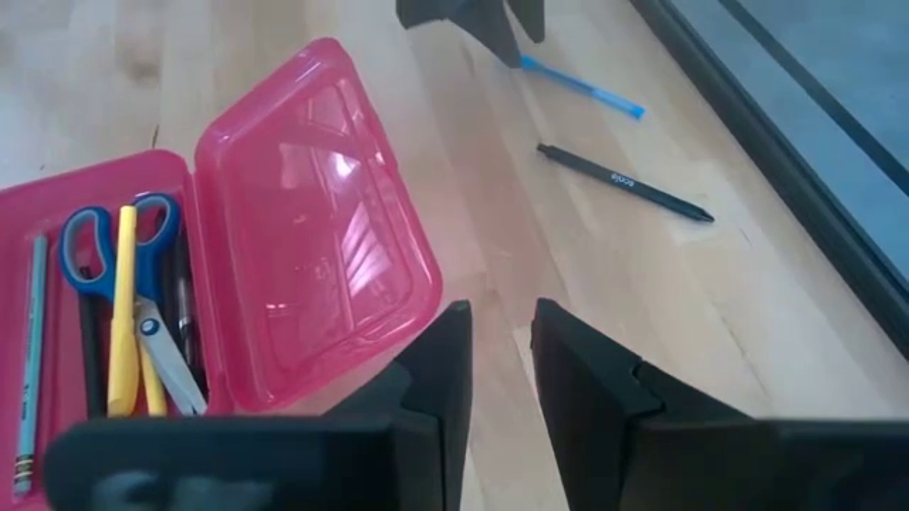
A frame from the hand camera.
Q: Given a maximum fingertip travel of 52 cm, is the black pen seen at [557, 155] within reach of the gripper?
A. No
B. Yes
A: B.
Q: Look at the teal pencil seen at [39, 256]: is the black pen seen at [557, 155] to its left or its right in the photo?
A. left
B. right
A: B.
Q: Please determine whether the scissors seen at [152, 334] exceeds 50 cm in straight-line distance from the gripper's fingertips.
A. Yes
B. No
A: B.
Q: To get the black pen seen at [557, 155] to the teal pencil seen at [39, 256], which way does it have to go in the frame: down or up?
A. up
B. down
A: B.
